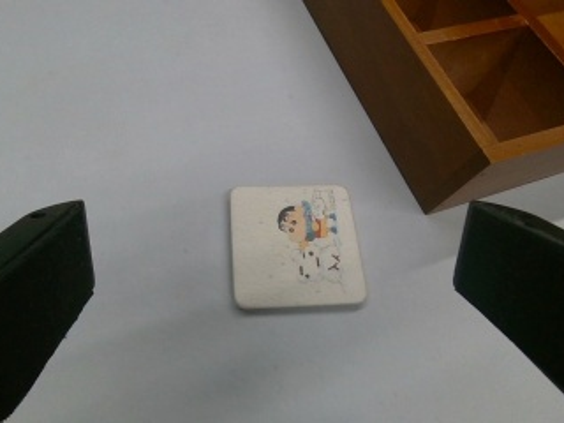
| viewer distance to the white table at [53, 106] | 18.8cm |
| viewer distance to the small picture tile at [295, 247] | 17.2cm |
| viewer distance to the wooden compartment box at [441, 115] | 16.6cm |
